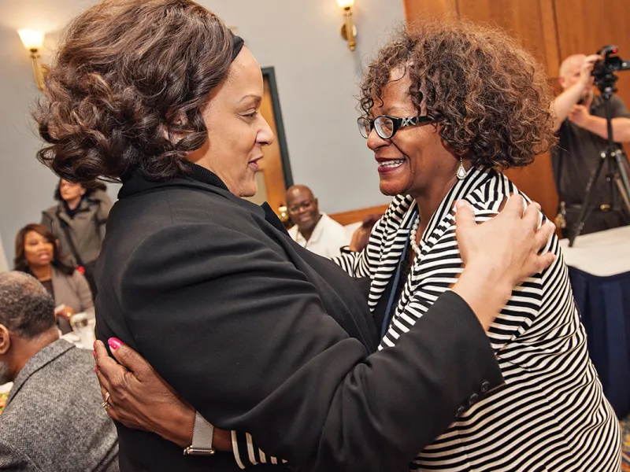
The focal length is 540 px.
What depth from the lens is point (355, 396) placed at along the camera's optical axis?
0.76 m

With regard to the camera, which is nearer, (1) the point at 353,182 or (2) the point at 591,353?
(2) the point at 591,353

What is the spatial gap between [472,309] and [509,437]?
0.43 meters

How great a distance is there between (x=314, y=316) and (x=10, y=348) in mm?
1633

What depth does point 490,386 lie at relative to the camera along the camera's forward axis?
835 millimetres

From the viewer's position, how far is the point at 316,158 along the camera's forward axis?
629 cm

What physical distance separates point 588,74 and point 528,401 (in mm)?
3132

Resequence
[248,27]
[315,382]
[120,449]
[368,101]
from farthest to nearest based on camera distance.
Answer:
[248,27] > [368,101] > [120,449] > [315,382]

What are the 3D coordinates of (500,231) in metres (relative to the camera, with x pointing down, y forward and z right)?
(-0.01, 0.95, 0.33)

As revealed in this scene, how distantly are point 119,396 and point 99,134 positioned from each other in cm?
47

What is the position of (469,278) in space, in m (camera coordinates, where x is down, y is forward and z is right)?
(0.07, 0.89, 0.25)

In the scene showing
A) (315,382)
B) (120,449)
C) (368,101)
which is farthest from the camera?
(368,101)

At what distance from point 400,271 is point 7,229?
5.78 meters

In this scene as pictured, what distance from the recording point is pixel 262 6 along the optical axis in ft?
19.6

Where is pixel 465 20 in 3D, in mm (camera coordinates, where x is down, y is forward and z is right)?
(-604, 1502, 419)

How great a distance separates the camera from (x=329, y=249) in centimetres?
440

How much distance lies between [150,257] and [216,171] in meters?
0.29

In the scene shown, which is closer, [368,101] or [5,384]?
[368,101]

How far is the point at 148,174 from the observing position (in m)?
0.93

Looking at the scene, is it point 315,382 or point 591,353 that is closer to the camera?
point 315,382

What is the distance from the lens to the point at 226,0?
5930 millimetres

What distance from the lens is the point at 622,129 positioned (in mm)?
3568

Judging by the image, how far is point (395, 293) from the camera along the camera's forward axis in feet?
4.45
